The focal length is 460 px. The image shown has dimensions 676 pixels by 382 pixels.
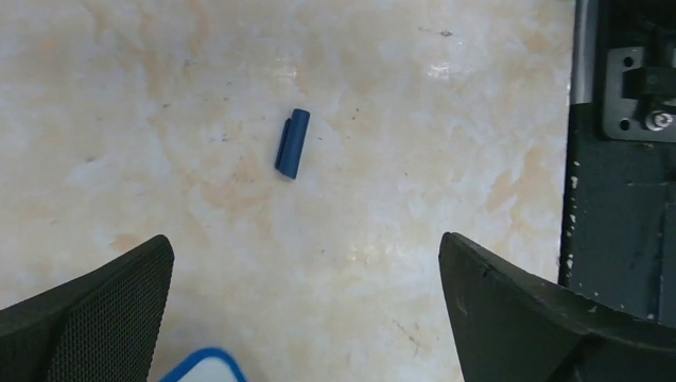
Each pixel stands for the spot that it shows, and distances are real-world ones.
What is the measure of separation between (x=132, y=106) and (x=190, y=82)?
0.039 m

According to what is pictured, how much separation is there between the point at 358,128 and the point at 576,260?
0.552 ft

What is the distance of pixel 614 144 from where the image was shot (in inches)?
12.26

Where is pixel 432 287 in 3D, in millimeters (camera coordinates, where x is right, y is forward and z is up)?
(60, 301, -62)

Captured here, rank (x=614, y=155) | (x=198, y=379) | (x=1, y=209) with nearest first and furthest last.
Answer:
(x=198, y=379)
(x=1, y=209)
(x=614, y=155)

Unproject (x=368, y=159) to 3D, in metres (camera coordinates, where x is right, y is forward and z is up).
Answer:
(0.019, 0.293, 0.020)

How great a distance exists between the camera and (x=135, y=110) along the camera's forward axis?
10.71 inches

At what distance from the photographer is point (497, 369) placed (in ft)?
0.355

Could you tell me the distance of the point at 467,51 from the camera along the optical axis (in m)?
0.299

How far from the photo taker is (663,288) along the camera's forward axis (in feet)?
1.039

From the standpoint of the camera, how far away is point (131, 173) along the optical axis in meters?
0.273

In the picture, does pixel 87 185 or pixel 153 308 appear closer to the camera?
pixel 153 308

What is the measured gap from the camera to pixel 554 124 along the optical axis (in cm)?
30.9

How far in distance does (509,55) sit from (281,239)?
0.619 feet

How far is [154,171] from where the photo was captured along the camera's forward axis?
0.901 ft

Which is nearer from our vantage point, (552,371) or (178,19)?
(552,371)

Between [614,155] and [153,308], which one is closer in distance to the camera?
[153,308]

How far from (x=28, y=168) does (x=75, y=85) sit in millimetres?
58

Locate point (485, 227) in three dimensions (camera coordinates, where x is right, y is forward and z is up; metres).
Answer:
(0.095, 0.304, -0.024)

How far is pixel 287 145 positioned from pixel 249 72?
51 millimetres

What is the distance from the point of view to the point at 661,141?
1.010 ft

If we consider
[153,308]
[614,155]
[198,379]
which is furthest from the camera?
[614,155]

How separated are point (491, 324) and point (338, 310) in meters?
0.190
